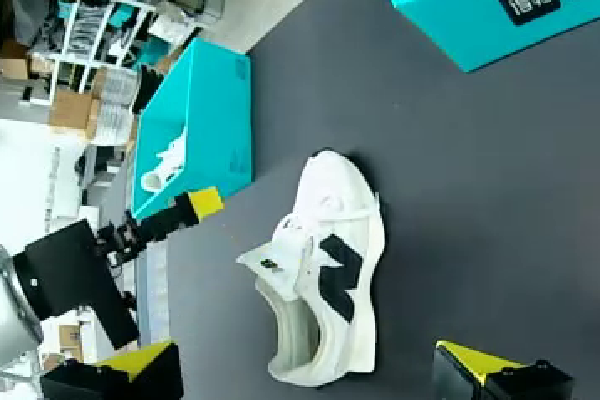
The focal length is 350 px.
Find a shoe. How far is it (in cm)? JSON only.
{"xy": [320, 258], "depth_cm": 38.8}
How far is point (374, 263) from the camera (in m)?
0.41
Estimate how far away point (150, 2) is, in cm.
258.0
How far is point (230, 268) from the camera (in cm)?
68.3
